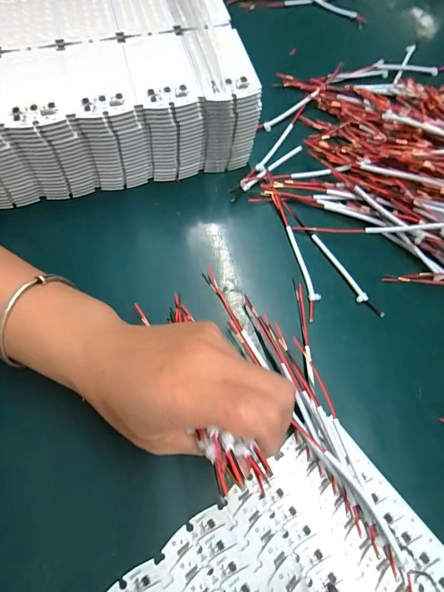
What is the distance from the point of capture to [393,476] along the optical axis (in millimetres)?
252

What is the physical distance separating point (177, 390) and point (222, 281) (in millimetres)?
146

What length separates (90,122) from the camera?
10.95 inches

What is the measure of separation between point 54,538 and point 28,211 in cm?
26.7

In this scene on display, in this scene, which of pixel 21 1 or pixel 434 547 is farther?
pixel 21 1

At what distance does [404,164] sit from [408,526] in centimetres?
28.1

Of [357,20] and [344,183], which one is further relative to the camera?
[357,20]

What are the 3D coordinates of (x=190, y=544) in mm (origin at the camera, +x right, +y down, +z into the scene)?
(-20, 161, 236)

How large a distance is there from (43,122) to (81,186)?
7.4 centimetres

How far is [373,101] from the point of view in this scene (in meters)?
0.39

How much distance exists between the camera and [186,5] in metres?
0.34

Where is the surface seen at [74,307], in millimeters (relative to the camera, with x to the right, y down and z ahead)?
(-96, 8, 238)

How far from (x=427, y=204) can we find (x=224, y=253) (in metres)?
0.18

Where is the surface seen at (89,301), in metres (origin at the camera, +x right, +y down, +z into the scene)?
(-0.089, 0.003, 0.246)

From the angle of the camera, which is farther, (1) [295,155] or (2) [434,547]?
(1) [295,155]

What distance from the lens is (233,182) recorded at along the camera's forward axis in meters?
0.35

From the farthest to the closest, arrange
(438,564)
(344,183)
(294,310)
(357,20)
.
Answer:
(357,20), (344,183), (294,310), (438,564)

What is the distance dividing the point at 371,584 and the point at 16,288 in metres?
0.28

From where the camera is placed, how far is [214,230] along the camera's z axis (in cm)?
33.6

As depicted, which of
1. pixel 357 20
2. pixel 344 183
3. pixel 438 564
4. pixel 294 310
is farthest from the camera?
pixel 357 20

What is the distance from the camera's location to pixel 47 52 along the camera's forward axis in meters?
0.30

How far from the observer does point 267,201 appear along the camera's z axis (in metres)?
0.35

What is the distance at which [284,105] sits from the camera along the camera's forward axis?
0.40m
